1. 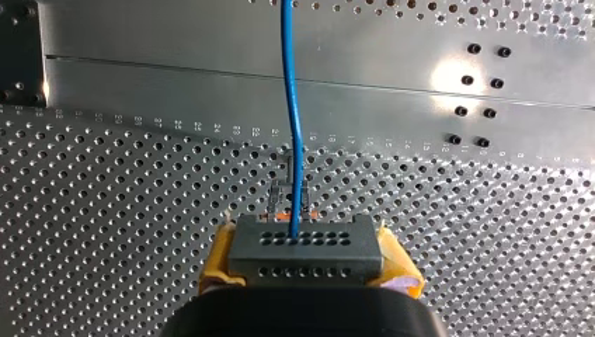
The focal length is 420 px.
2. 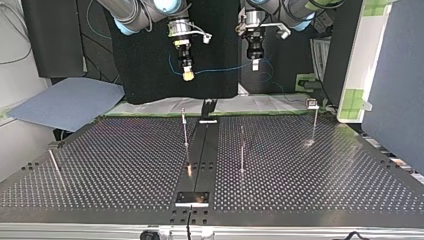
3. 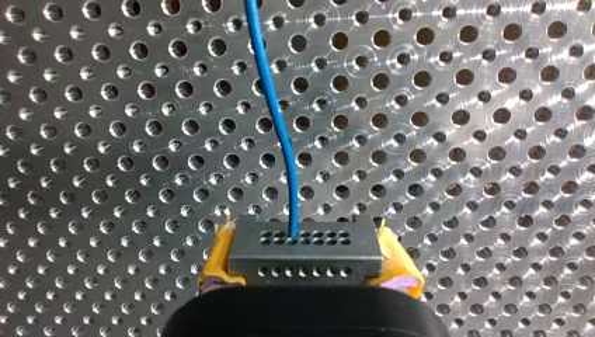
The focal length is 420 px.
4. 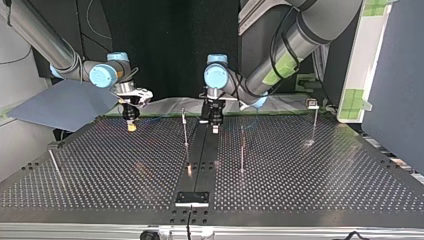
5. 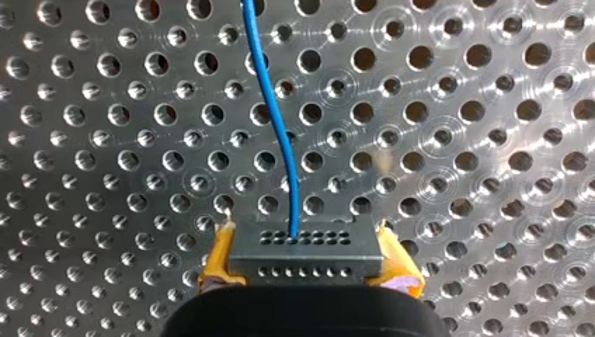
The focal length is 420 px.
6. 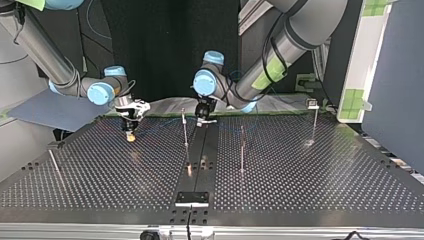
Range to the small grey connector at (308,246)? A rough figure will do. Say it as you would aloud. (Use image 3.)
Five inches.
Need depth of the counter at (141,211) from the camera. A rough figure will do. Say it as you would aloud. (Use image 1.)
Eighteen inches.
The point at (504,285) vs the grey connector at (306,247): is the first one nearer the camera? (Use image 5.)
Nope.
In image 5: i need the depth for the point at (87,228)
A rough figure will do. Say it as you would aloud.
Eight inches.
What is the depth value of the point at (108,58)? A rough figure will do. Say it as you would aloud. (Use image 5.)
Seven inches.
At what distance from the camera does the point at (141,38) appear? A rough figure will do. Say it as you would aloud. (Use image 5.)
Six inches.
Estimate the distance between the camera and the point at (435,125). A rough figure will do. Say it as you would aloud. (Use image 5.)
Six inches.
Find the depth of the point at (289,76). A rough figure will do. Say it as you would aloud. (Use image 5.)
Six inches.
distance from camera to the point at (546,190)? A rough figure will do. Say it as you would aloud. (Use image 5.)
Seven inches.
